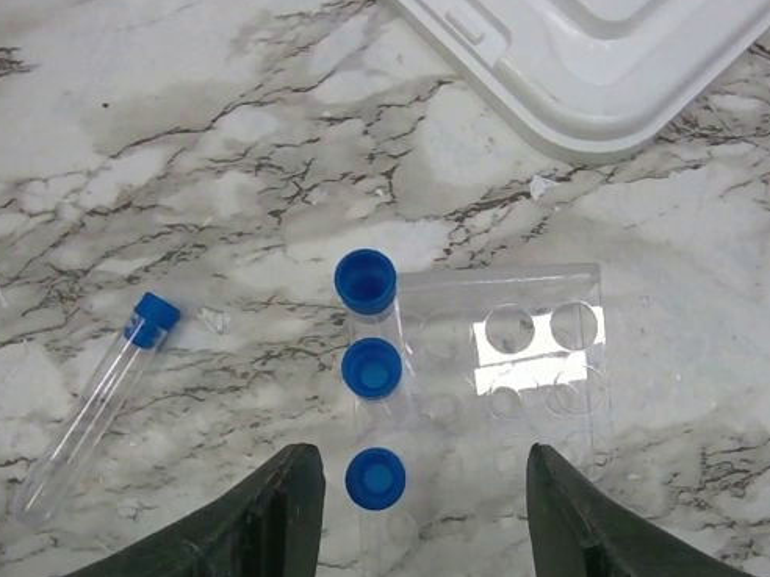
Is the breadth of the blue cap near x=376, y=473 smaller than 3 cm? (yes/no) yes
Give the 3D distance separating the white lid near x=587, y=64 and the blue cap near x=376, y=473. 16.5 cm
Which one is more in the foreground, the white lid near x=587, y=64 or the blue cap near x=376, y=473? the blue cap
